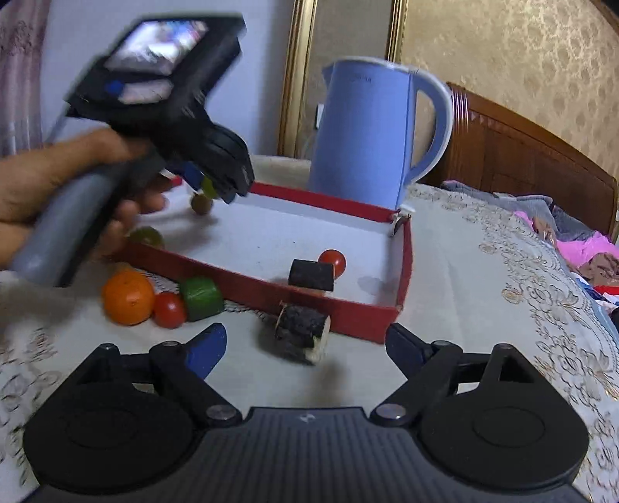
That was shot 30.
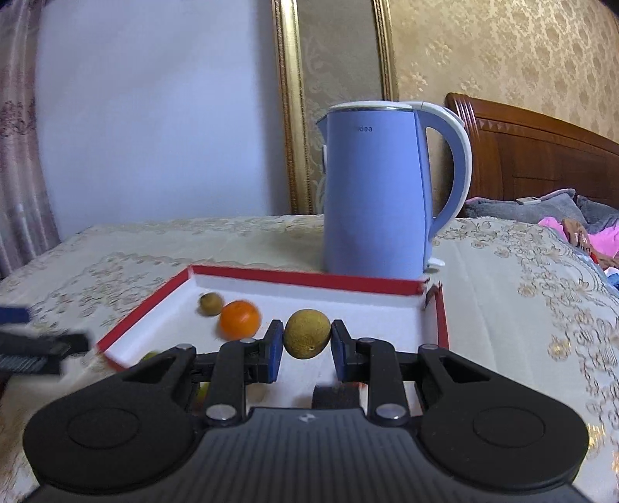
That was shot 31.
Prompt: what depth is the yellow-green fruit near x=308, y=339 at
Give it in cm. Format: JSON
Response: {"value_cm": 13}

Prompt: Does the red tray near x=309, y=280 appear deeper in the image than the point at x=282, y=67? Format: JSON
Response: {"value": false}

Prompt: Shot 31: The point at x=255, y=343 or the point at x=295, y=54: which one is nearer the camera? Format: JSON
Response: {"value": "point at x=255, y=343"}

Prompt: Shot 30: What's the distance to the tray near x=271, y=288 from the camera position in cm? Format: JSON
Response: {"value_cm": 20}

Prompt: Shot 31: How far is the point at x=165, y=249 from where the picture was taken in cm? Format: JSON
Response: {"value_cm": 55}

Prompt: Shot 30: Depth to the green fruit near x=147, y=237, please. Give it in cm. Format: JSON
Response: {"value_cm": 24}

